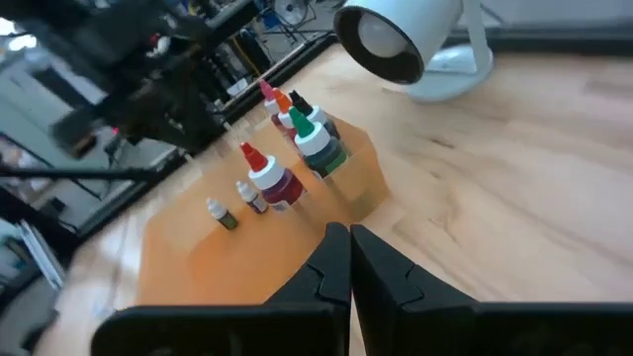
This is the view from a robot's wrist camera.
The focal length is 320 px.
Find out if the spot at (149,67) is farther than 0.6 meters from the camera
no
Checking: how far is the spot at (361,307) from my camera right now?
The spot at (361,307) sits about 0.086 meters away.
Give the depth of the spot at (117,297) relative to the camera.
Around 0.449 meters.
whether the spot at (506,62) is farther from the viewer than the spot at (384,203)
yes
How far does the spot at (60,205) lie from the point of view of this shot?
Roughly 3.690 meters.
In three-dimensional space, how far apart are the spot at (506,62) and the spot at (60,205)?
About 4.641 meters apart.
